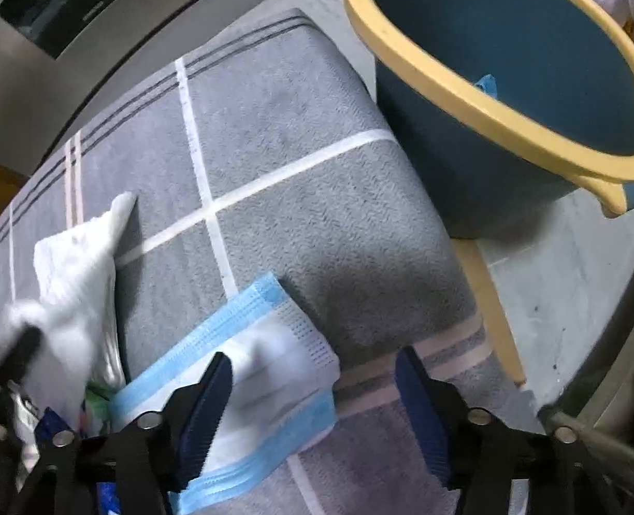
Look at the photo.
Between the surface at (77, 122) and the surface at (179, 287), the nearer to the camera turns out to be the surface at (179, 287).
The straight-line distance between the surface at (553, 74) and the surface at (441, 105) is 24.6cm.
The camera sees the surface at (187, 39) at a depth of 46.9cm.
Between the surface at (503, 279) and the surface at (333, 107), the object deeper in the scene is the surface at (503, 279).
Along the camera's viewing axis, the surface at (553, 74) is 22.2cm out.
